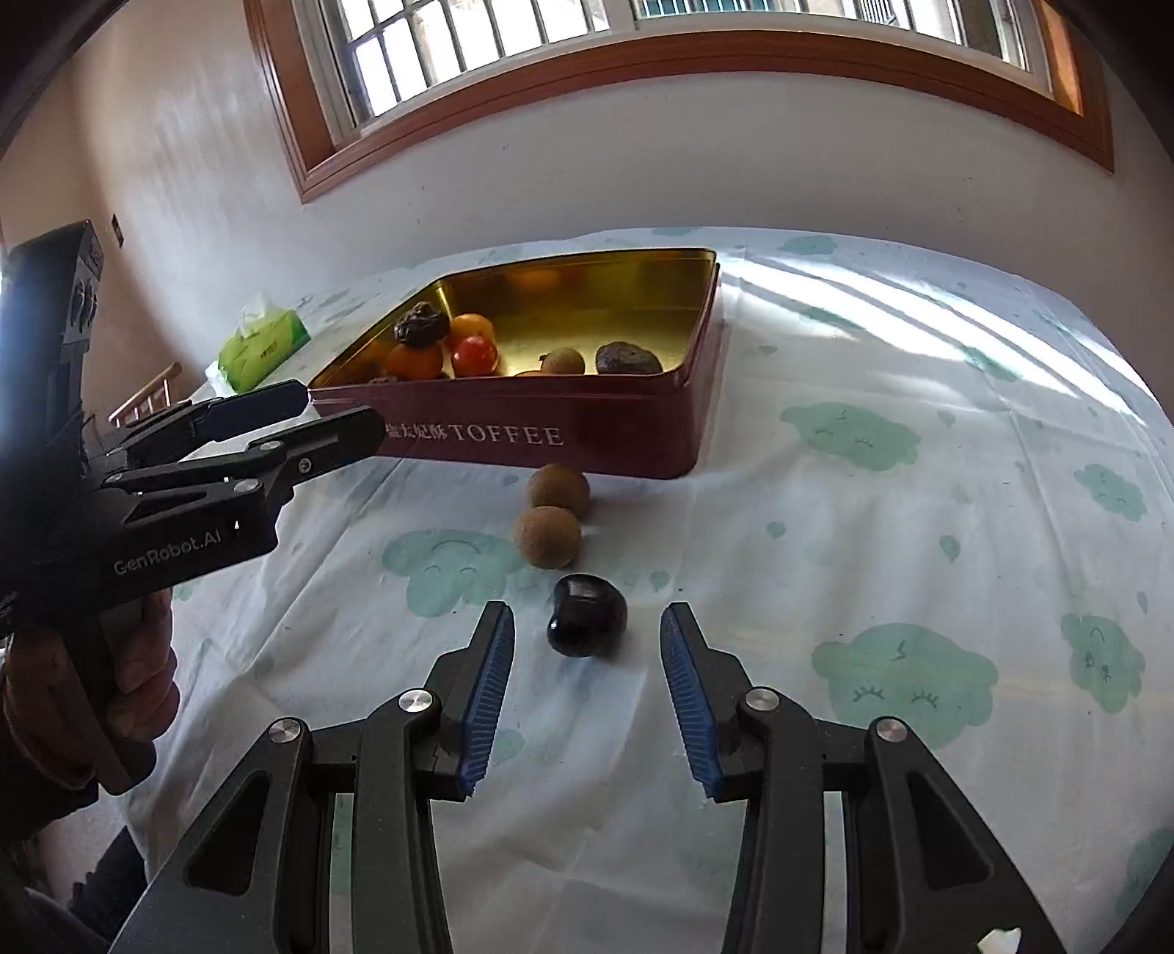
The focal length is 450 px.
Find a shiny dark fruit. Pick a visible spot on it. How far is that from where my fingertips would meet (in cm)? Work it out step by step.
Where the fingertips would meet: pixel (588, 625), depth ≈ 12.9 cm
Shiny dark fruit: pixel (588, 615), depth ≈ 13.3 cm
Forward = object depth - fingertip depth = 13.3 - 12.9 = 0.4 cm
Right of the fingertips ≈ 0.0 cm
Down from the fingertips ≈ -0.2 cm
Distance = sqrt(forward^2 + right^2 + down^2) = sqrt(0.4^2 + 0.0^2 + (-0.2)^2) = 0.4 cm
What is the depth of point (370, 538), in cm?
20.6
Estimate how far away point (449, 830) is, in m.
0.108
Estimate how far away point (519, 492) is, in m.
0.207
